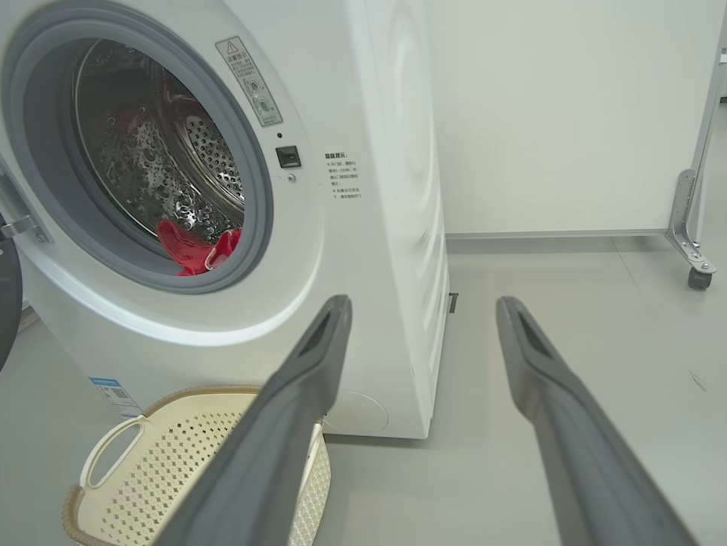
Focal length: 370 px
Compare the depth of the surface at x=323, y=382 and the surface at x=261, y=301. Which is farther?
The surface at x=261, y=301 is further away.
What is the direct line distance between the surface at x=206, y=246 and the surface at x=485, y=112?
It's about 66.2 cm.
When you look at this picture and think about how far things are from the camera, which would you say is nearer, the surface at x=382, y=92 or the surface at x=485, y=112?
Should be the surface at x=382, y=92.
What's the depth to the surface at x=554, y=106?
It's roughly 80.4 cm from the lens.
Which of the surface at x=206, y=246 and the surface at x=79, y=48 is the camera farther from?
The surface at x=206, y=246 is farther.
